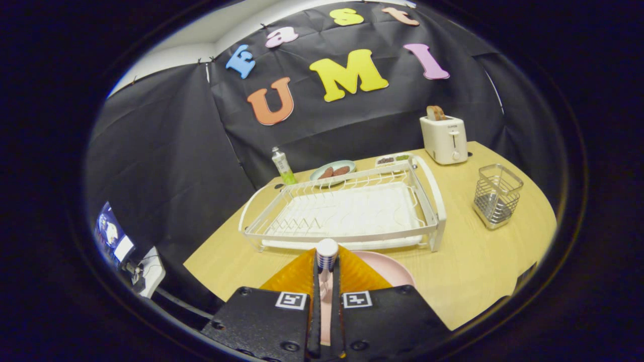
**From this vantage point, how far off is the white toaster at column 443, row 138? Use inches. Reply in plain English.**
The depth is 15in.

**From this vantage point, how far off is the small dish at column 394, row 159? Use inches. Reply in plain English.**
The depth is 25in.

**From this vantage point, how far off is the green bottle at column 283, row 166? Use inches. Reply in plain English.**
The depth is 26in.

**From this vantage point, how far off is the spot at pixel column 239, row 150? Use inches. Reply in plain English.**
The depth is 37in.

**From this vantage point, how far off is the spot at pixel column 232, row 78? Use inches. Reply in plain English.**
The depth is 28in.

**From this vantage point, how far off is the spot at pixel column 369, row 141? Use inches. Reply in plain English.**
The depth is 30in.

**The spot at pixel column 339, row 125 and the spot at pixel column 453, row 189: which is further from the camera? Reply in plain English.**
The more distant is the spot at pixel column 339, row 125.

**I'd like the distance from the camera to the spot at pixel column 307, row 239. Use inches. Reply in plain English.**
Looks like 10in.

